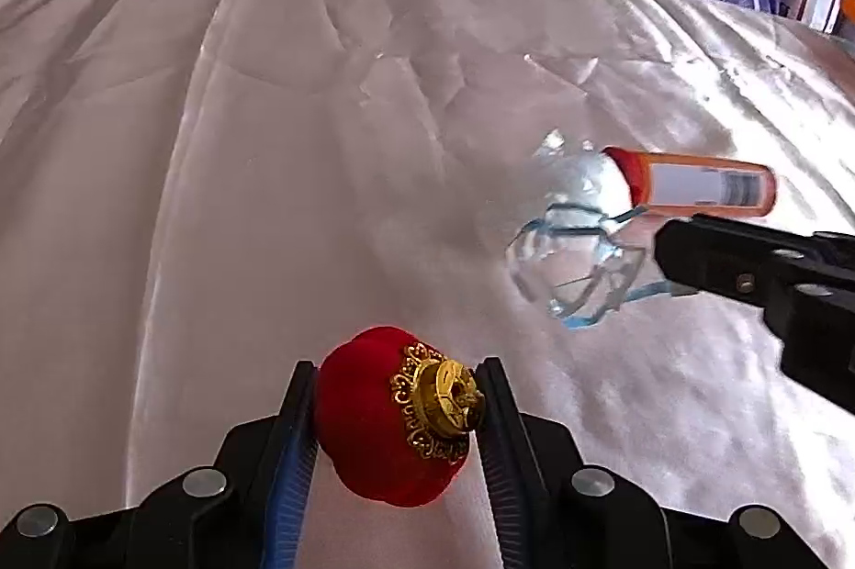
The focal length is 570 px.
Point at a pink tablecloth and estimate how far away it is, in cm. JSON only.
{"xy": [33, 214], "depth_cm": 20.1}
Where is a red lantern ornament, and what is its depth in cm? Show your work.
Pixel: (391, 429)
Opposite edges: (315, 397), (468, 435)
Size in pixels = √((468 − 315)² + (435 − 397)²) = 158 px
Real size ≈ 2.9 cm
Depth = focal length × real size ÷ size in pixels = 570 × 2.9 ÷ 158 = 10.5 cm
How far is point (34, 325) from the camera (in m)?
0.17
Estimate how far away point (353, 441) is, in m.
0.10
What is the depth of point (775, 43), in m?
0.42
